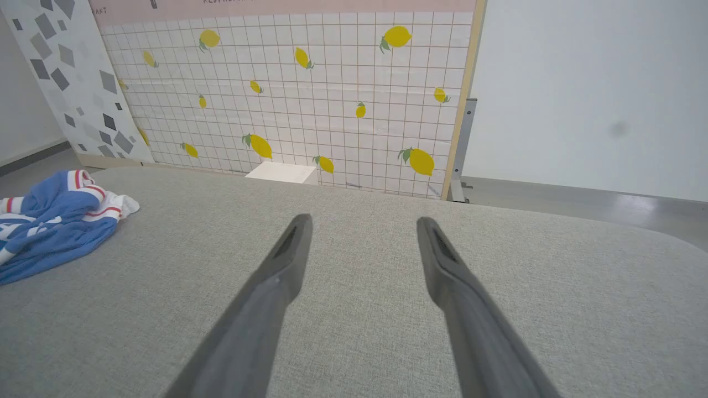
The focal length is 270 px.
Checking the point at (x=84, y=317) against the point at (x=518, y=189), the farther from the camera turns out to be the point at (x=518, y=189).
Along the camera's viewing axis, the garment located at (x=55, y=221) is 12 in out.
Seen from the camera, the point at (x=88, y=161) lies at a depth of 53 in.
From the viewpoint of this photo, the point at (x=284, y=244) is 4 in away.
